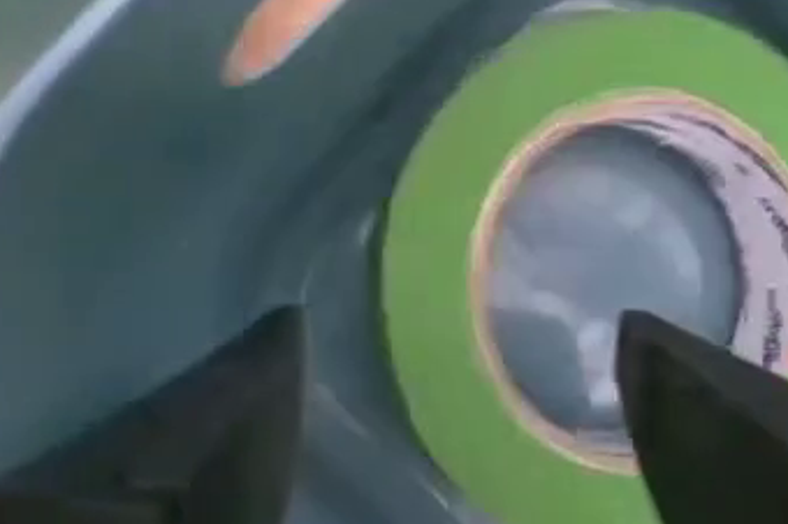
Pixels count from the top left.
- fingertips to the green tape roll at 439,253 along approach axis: 5.4 cm
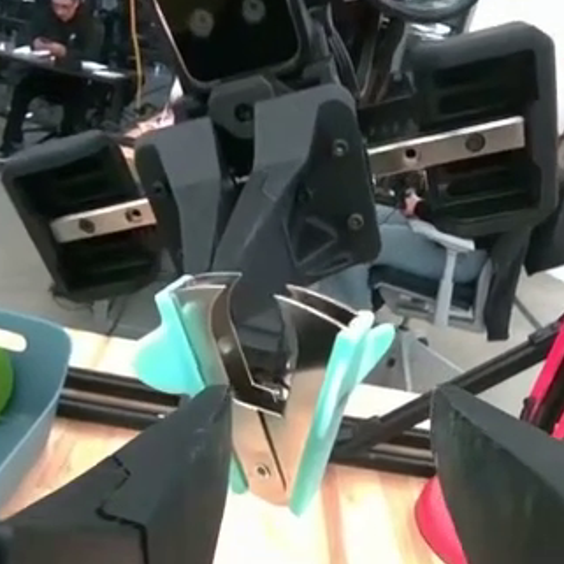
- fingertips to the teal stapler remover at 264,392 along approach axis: 1.8 cm
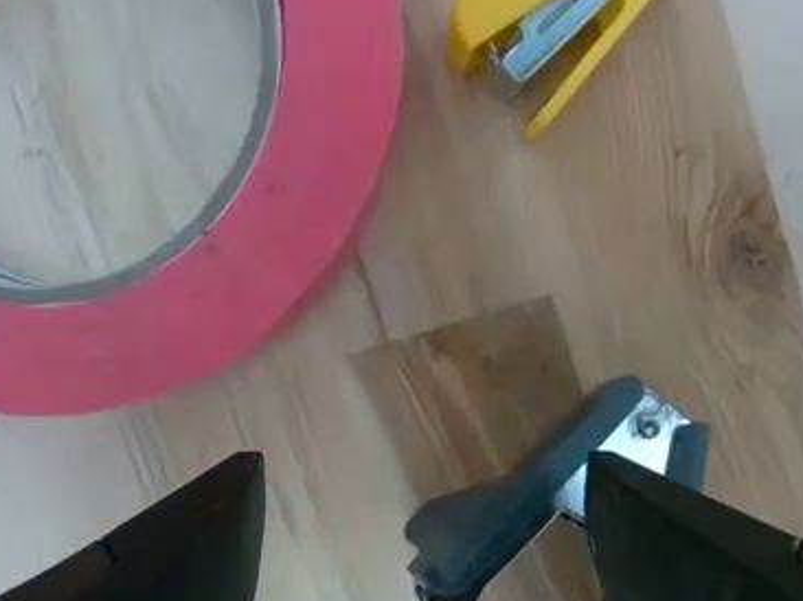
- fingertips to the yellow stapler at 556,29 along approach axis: 3.1 cm
